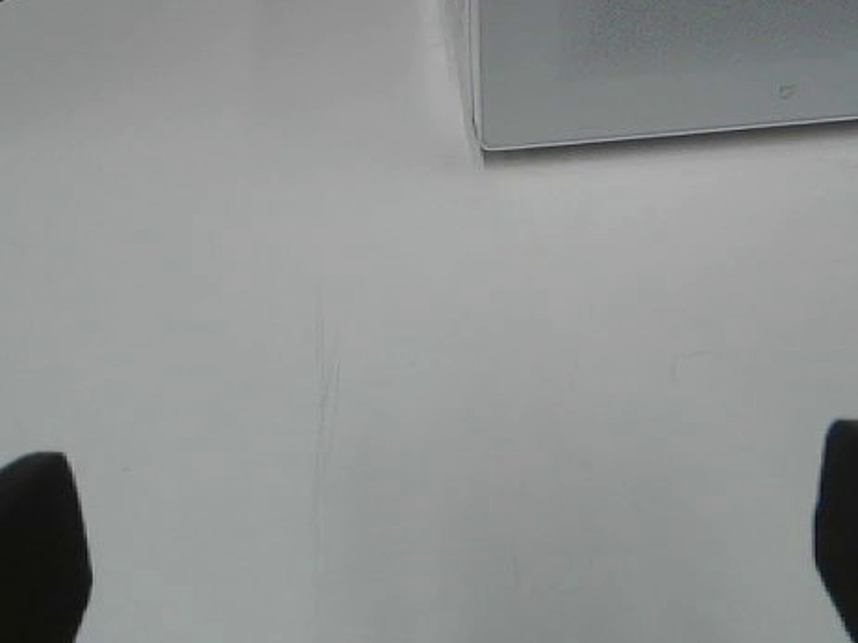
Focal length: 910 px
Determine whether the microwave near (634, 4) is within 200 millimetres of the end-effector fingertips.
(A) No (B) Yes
A
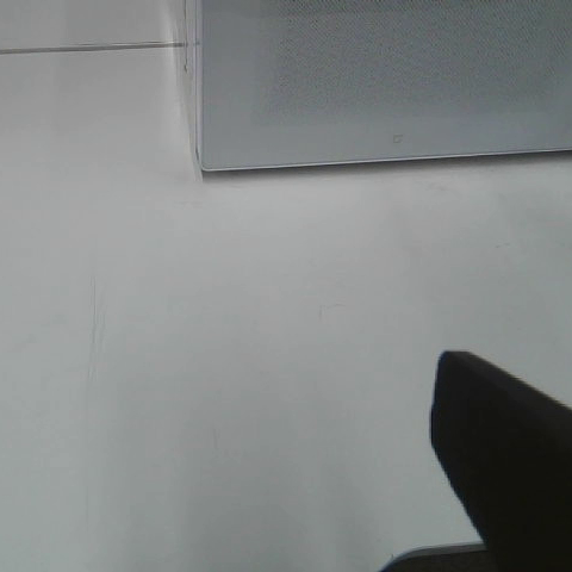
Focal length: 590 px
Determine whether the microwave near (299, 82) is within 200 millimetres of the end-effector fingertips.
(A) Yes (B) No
B
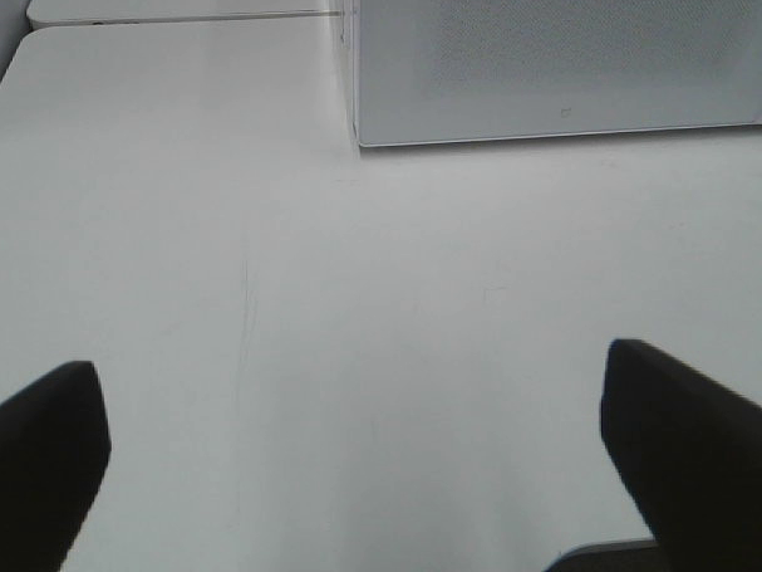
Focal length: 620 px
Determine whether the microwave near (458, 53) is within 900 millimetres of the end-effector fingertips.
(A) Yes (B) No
A
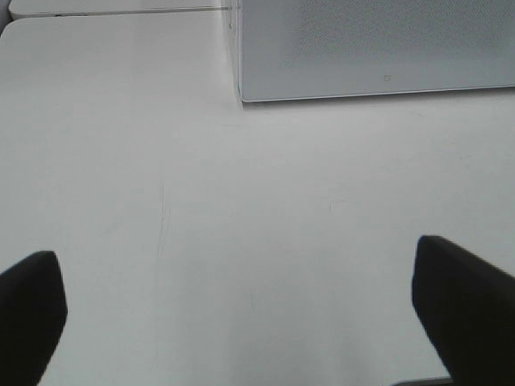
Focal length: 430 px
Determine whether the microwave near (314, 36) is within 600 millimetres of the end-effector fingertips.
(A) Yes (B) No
A
